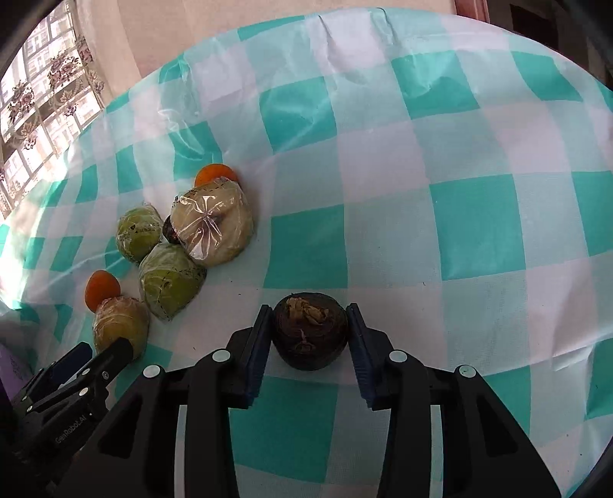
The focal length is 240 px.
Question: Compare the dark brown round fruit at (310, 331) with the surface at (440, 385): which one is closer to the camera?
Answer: the surface at (440, 385)

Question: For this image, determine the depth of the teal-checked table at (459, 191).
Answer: 11.6 cm

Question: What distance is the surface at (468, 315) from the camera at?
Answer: 10.6 cm

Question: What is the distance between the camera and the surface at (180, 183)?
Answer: 21.0 cm

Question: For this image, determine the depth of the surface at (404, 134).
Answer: 13.8 cm

